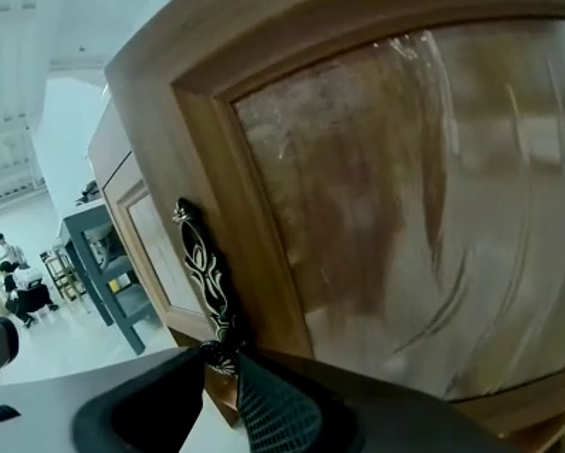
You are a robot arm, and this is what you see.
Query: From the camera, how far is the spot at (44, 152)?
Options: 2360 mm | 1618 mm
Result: 1618 mm
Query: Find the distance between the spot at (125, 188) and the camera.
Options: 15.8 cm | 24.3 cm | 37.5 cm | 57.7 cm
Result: 24.3 cm
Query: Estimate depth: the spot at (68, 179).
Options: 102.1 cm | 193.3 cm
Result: 193.3 cm
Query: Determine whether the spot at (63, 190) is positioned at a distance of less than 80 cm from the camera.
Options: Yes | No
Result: No
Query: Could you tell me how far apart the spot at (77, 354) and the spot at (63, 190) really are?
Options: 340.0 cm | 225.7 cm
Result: 225.7 cm
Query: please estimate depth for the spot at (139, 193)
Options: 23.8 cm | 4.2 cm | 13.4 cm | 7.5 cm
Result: 23.8 cm
